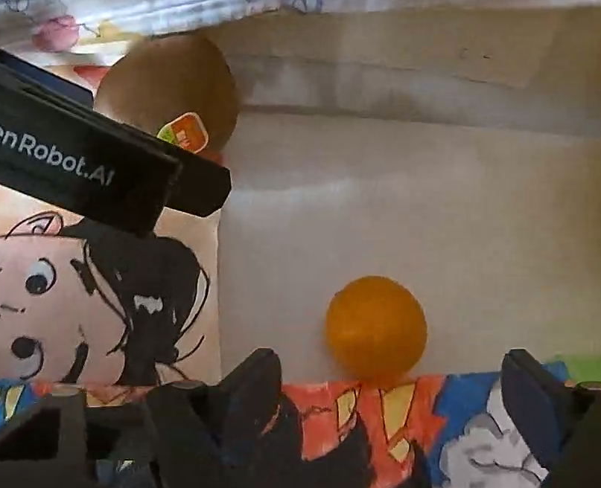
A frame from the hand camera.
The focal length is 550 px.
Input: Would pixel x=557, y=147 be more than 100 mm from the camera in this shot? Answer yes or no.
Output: Yes
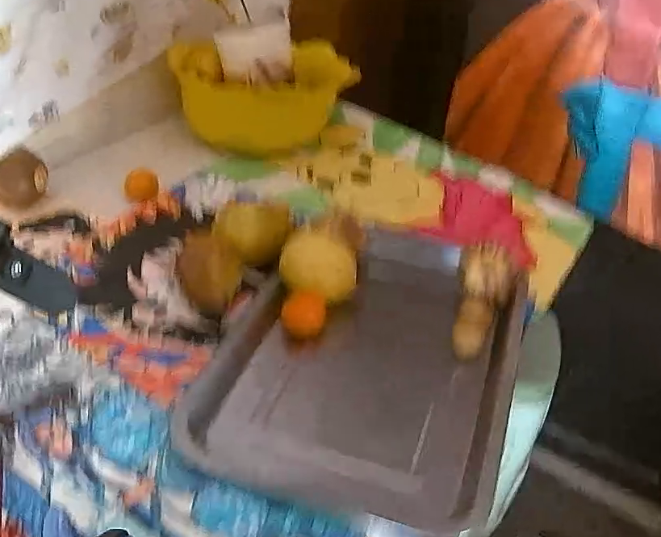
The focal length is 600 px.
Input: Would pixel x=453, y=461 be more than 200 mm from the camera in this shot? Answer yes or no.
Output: Yes
